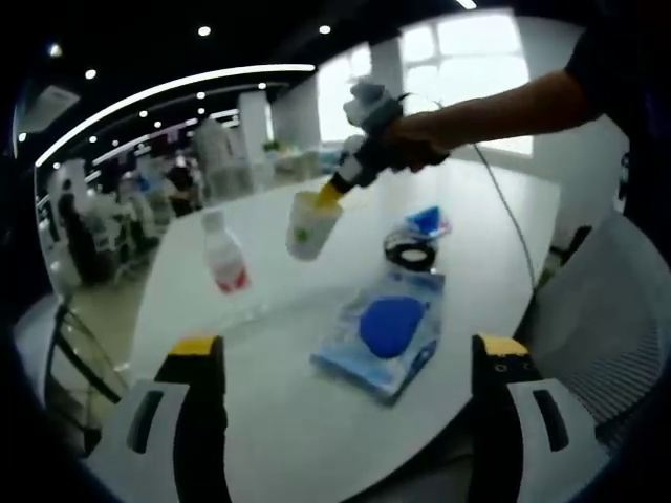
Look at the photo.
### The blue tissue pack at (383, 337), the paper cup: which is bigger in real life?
the blue tissue pack

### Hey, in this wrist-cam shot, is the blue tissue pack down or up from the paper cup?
down

